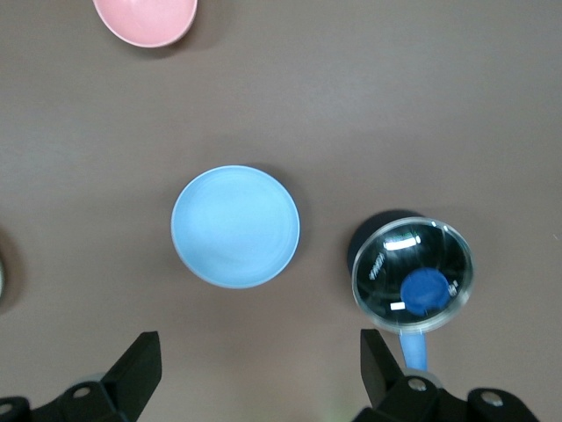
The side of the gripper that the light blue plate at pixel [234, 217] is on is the left.
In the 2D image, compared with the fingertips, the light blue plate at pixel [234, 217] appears higher.
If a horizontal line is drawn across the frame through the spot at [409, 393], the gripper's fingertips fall above it.
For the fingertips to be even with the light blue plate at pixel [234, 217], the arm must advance 39 cm.
